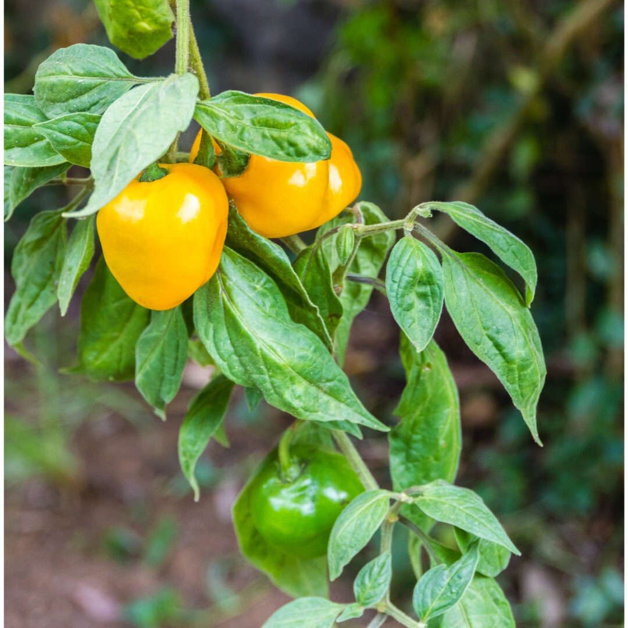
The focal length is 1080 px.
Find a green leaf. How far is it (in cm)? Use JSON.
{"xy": [497, 327], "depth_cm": 35.1}
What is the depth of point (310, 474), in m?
0.41
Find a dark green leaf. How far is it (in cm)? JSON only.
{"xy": [425, 424], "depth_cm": 40.7}
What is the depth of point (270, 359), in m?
0.34
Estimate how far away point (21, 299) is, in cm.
41.0
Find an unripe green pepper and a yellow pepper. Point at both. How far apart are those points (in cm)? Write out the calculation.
Unripe green pepper: at (302, 499), depth ≈ 40.5 cm
Yellow pepper: at (292, 186), depth ≈ 34.4 cm
Gap across the image ≈ 11.0 cm
Depth gap = 40.5 - 34.4 = 6.1 cm
Distance = sqrt(gap across the image^2 + depth gap^2) = sqrt(11.0^2 + 6.1^2) = 12.6 cm
